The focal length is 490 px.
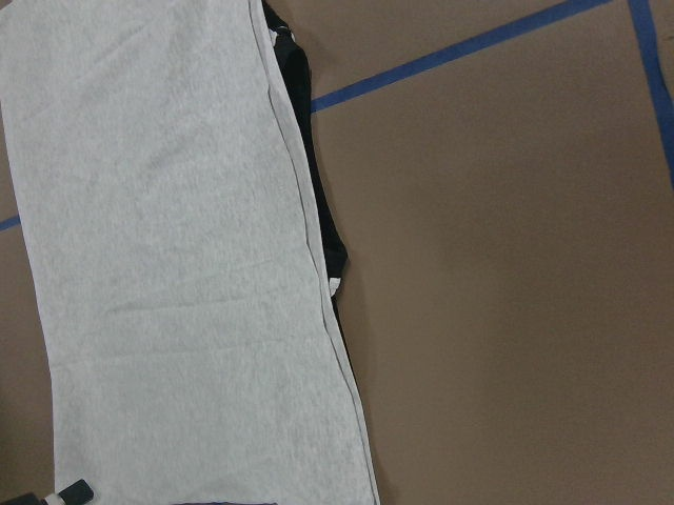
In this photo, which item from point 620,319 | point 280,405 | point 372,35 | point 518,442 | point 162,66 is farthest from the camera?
point 162,66

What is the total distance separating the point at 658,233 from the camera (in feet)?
0.949

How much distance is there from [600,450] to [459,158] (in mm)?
210

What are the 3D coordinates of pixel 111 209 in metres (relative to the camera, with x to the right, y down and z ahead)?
(-0.219, -0.040, 0.469)

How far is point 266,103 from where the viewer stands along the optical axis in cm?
38.8

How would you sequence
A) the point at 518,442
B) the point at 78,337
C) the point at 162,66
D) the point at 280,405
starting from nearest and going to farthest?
1. the point at 518,442
2. the point at 280,405
3. the point at 162,66
4. the point at 78,337

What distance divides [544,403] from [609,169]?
0.155 m

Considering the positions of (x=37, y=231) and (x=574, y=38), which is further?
(x=37, y=231)

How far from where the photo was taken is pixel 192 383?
0.437m

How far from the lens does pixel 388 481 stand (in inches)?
14.47

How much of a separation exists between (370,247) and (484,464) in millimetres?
172

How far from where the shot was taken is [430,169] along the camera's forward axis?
13.52 inches

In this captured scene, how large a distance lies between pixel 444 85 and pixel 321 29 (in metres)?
0.108

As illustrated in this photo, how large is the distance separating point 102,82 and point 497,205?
0.387 metres

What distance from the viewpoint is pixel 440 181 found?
0.341 m

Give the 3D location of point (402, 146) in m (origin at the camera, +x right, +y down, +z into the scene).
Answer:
(0.046, -0.075, 0.350)

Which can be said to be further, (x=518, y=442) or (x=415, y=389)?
(x=415, y=389)

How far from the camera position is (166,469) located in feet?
1.491

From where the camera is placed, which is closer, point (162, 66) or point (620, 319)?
point (620, 319)

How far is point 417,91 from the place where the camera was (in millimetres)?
344

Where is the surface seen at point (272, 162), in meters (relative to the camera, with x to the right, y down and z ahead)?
(-0.053, -0.071, 0.391)

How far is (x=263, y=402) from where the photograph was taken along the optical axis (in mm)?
407

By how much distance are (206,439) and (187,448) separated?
2.4cm
